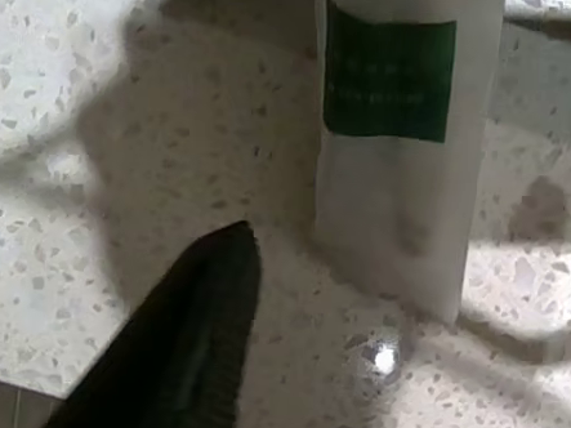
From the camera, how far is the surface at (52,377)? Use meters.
~0.248 m
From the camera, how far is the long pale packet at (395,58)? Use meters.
~0.153 m
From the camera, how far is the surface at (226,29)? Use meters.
~0.200 m
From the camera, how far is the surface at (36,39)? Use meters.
~0.210 m
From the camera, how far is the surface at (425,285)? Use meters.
~0.195 m
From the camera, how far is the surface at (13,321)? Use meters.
~0.243 m
